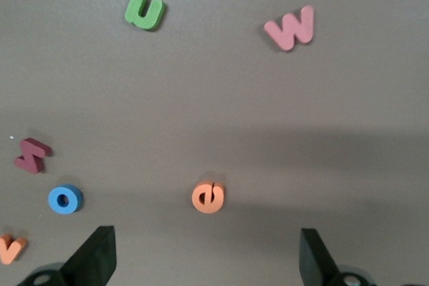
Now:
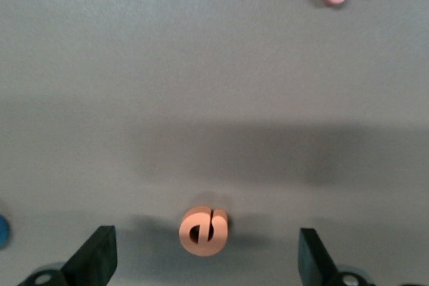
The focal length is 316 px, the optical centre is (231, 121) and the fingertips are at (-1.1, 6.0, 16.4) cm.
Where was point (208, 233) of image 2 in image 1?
[211, 197]
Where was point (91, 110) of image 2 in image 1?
[133, 119]
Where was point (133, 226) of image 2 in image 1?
[161, 194]
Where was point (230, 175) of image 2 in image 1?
[224, 159]
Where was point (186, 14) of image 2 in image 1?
[193, 58]
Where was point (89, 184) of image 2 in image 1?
[133, 167]
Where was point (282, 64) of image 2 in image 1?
[255, 88]
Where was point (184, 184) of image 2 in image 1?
[194, 166]
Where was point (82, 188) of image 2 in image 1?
[129, 170]
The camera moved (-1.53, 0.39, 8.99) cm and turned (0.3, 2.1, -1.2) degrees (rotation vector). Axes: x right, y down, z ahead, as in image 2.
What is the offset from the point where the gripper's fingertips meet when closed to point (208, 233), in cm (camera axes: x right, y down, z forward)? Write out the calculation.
Same point in image 1: (211, 197)
Lens distortion: small
With the camera's turn undone = (211, 197) rotated by (-0.3, -2.1, 1.2) degrees = (198, 198)
Shift in y = 198 - 233 = -35 px
Pixels from centre = 198 - 121 = 77 px
Depth = (focal length · move down - pixels from centre · move ahead) / shift = (316 · 0.39 - 77 · 8.99) / (-35) = (123.24 - 692.23) / (-35) = -568.99 / (-35) = 16.3 cm
Right of the camera = (x - centre x) · depth / focal length = (208 - 231) · 16.3 / 316 = -1.2 cm
Down from the camera = (y - centre y) · depth / focal length = (233 - 121) · 16.3 / 316 = 5.8 cm
Offset = (right, down, depth) - fingertips = (-1.2, 5.8, 16.3) - (-1.1, 6.0, 16.4) = (-0.1, -0.2, -0.1) cm
Between the fingers? yes
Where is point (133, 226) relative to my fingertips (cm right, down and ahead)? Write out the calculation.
Same point in image 1: (161, 194)
Lens distortion: small
With the camera's turn undone = (161, 194) rotated by (-0.3, -2.1, 1.2) degrees = (147, 195)
Shift in y = 195 - 226 = -31 px
Pixels from centre = 195 - 121 = 74 px
Depth = (focal length · move down - pixels from centre · move ahead) / shift = (316 · 0.39 - 74 · 8.99) / (-31) = (123.24 - 665.26) / (-31) = -542.02 / (-31) = 17.5 cm
Right of the camera = (x - centre x) · depth / focal length = (133 - 231) · 17.5 / 316 = -5.4 cm
Down from the camera = (y - centre y) · depth / focal length = (226 - 121) · 17.5 / 316 = 5.8 cm
Offset = (right, down, depth) - fingertips = (-5.4, 5.8, 17.5) - (-1.1, 6.0, 16.4) = (-4.3, -0.2, 1.1) cm
Between the fingers? maybe
